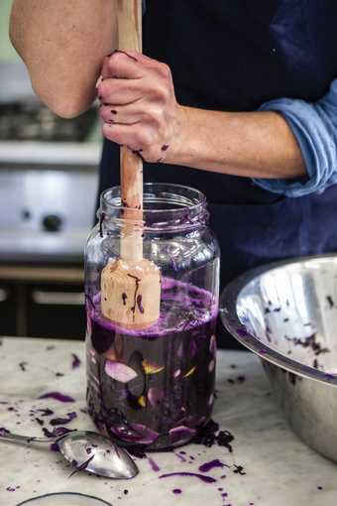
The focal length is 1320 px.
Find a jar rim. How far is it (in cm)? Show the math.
Location: (160, 188)
Opposite edges: (100, 198), (206, 198)
Span in the image = 206 − 100 = 106 px
Actual span ≈ 10.1 cm
Distance from the camera = focal length × actual span / span in the image = 1320 × 10.1 / 106 = 125.8 cm
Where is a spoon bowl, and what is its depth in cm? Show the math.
Location: (97, 454)
Opposite edges: (59, 439), (137, 472)
Span in the image = √((137 − 59)² + (472 − 439)²) = 85 px
Actual span ≈ 7.6 cm
Distance from the camera = focal length × actual span / span in the image = 1320 × 7.6 / 85 = 118.0 cm
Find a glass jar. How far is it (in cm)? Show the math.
Location: (168, 348)
Opposite edges: (147, 447), (165, 186)
Span in the image = √((165 − 147)² + (447 − 186)²) = 262 px
Actual span ≈ 24.3 cm
Distance from the camera = focal length × actual span / span in the image = 1320 × 24.3 / 262 = 122.4 cm
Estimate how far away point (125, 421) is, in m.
1.22
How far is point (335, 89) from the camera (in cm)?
134.6
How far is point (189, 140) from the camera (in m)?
1.28
